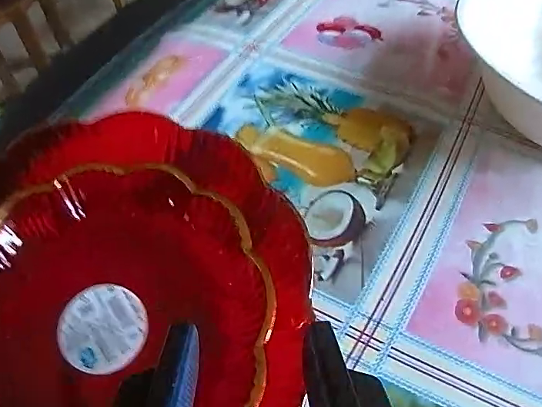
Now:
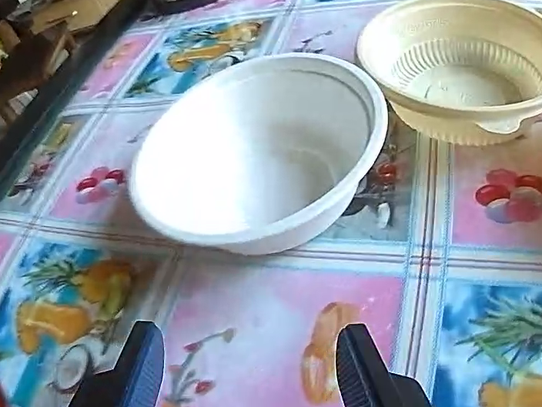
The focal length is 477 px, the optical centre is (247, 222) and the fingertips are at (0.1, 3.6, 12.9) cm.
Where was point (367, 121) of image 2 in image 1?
out of view
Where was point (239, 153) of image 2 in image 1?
[540, 54]
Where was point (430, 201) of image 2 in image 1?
out of view
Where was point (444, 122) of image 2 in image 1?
out of view
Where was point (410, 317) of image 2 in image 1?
out of view
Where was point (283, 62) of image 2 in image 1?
out of view
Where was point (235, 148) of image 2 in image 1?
[537, 48]
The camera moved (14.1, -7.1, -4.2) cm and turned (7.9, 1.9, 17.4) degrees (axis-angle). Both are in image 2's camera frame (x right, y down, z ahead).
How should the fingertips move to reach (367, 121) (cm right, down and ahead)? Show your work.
Same point in image 1: out of view, so can't triangulate
Depth ≈ 24.8 cm
Right of the camera ≈ 6.5 cm
Down from the camera ≈ -5.5 cm
Offset = (right, down, depth) - fingertips = (6.5, -5.5, 24.8) - (0.1, 3.6, 12.9) = (6.4, -9.1, 11.9) cm
If I closed now, would that point be between the fingertips? no
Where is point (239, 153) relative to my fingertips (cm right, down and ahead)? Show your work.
Same point in image 1: (540, 54)
Lens distortion: too large to triangulate
Depth ≈ 31.6 cm
Right of the camera = (x - centre x) · depth / focal length = (239 - 247) · 31.6 / 477 = -0.5 cm
Down from the camera = (y - centre y) · depth / focal length = (153 - 222) · 31.6 / 477 = -4.6 cm
Offset = (right, down, depth) - fingertips = (-0.5, -4.6, 31.6) - (0.1, 3.6, 12.9) = (-0.6, -8.2, 18.7) cm
If I closed now, would that point be between the fingertips? no
